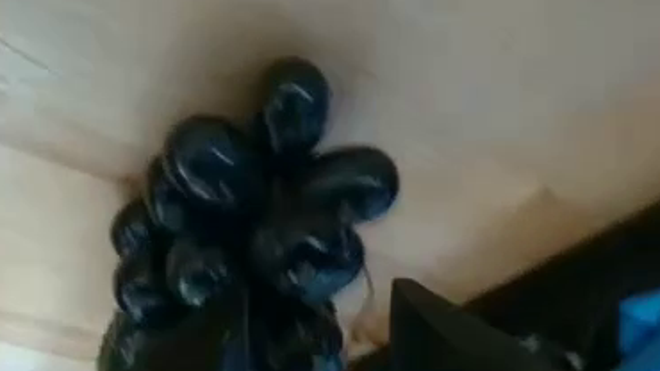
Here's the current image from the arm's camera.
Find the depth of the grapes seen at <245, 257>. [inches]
4.5 in or so.
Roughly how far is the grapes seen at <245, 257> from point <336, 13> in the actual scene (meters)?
About 0.050 m apart.
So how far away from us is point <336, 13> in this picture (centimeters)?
Roughly 10.9 cm.
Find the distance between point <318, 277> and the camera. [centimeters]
Somewhere near 10.9 cm.
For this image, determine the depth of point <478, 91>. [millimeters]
128 mm or so.
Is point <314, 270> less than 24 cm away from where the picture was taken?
Yes
